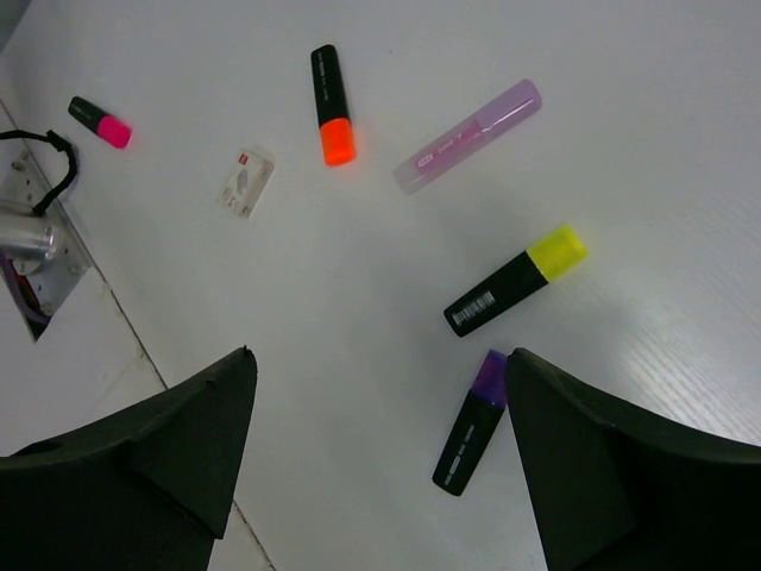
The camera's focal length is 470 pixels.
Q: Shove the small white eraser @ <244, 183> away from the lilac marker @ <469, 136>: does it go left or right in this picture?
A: Left
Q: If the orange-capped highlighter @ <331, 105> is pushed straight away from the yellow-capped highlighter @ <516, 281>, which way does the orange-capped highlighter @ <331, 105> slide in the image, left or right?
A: Left
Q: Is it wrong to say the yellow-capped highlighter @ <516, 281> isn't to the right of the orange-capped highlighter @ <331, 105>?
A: Yes
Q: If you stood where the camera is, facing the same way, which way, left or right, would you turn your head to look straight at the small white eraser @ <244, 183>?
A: Left
